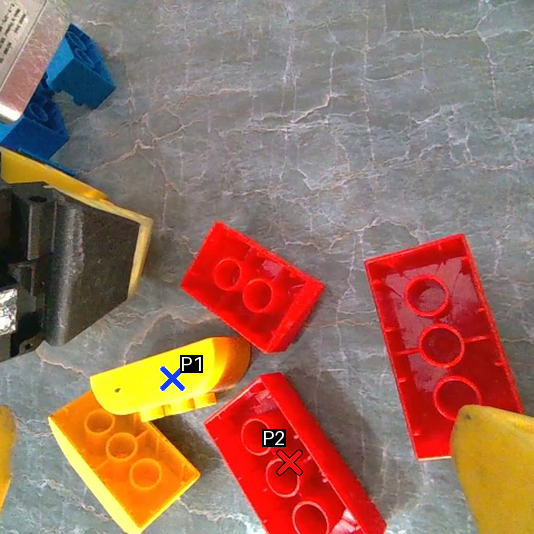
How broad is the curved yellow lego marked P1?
0.025 meters.

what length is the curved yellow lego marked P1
0.064 meters.

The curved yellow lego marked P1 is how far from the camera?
0.165 meters.

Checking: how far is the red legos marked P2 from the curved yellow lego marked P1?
0.052 meters.

